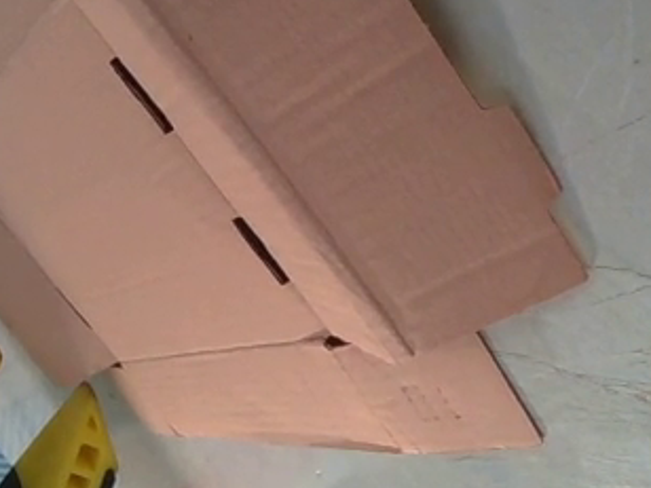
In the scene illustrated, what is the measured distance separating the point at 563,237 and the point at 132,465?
1.114ft

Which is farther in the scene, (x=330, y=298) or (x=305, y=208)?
(x=330, y=298)

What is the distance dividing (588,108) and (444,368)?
77 millimetres

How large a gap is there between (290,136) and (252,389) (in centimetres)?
12.7

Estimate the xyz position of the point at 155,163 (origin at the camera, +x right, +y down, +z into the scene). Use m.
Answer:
(-0.042, -0.020, 0.206)

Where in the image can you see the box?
(225, 165)

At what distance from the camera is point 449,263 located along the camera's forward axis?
0.497 ft

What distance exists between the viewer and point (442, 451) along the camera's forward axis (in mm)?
204

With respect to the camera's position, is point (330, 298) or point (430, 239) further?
point (330, 298)

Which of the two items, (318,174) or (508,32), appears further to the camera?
(318,174)

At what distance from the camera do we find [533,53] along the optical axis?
12.8 cm

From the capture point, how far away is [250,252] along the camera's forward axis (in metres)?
0.203

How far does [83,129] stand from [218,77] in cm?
8.7

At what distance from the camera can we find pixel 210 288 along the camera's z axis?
230 millimetres

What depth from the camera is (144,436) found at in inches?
15.06

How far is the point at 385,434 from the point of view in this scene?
8.48 inches

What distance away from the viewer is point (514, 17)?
0.127 m

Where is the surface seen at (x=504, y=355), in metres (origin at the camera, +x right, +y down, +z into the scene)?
(0.037, 0.024, 0.174)
